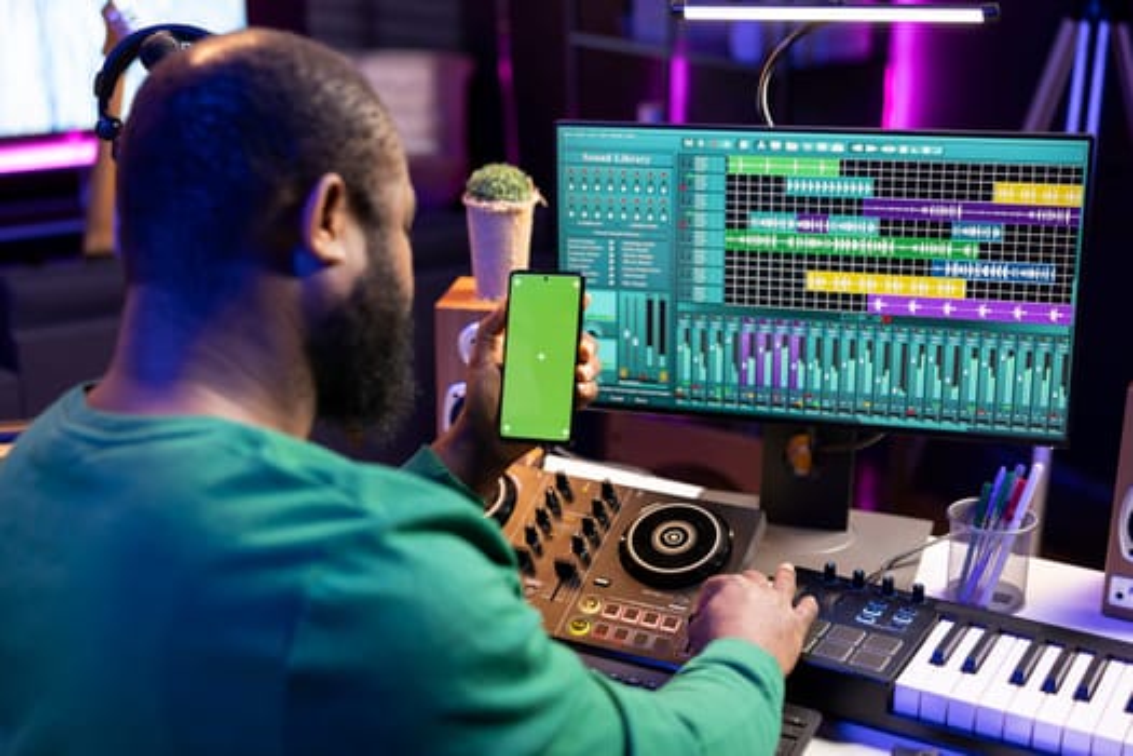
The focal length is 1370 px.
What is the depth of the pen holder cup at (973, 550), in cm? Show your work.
Opposite edges: (977, 497), (977, 606)
True span ~ 12.5 cm
Apparent span = 606 - 497 = 109 px
Depth = focal length * true span / apparent span = 1370 * 12.5 / 109 = 157.1 cm
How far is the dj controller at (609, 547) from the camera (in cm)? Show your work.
Opposite edges: (490, 506), (742, 568)
True span ~ 29.6 cm
Apparent span = sqrt((742 - 490)**2 + (568 - 506)**2) = 260 px
Depth = focal length * true span / apparent span = 1370 * 29.6 / 260 = 156.0 cm
